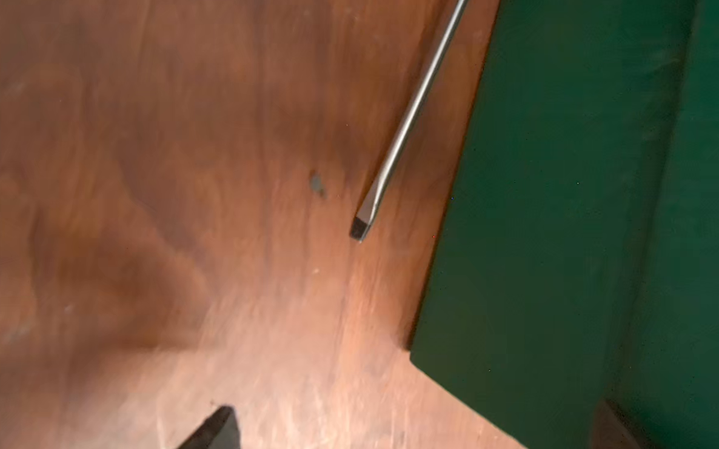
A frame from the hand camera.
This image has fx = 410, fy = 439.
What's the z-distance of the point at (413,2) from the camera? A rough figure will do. Approx. 14 centimetres.
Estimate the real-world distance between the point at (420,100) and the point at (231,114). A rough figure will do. Approx. 6 centimetres.
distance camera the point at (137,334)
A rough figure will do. Approx. 12 centimetres.
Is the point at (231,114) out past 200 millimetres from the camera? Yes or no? No.
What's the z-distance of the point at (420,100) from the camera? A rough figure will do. Approx. 14 centimetres.
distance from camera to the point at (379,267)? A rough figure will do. Approx. 15 centimetres.
